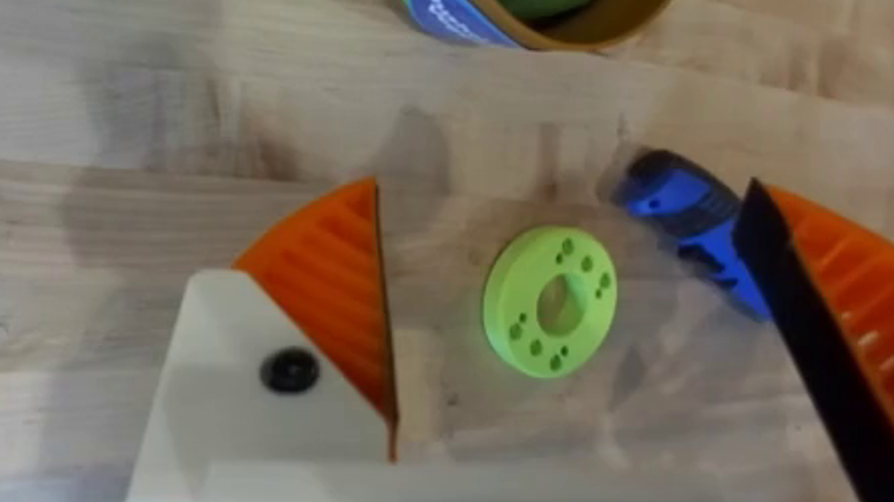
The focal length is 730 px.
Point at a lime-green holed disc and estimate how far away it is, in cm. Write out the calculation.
Pixel: (555, 256)
Opposite edges: (549, 227), (549, 376)
Apparent size = 376 - 227 = 149 px
Real size: about 8.6 cm
Depth = focal length * real size / apparent size = 730 * 8.6 / 149 = 42.1 cm
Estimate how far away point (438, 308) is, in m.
0.409
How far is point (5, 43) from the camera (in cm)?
30.2
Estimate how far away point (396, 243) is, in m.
0.393
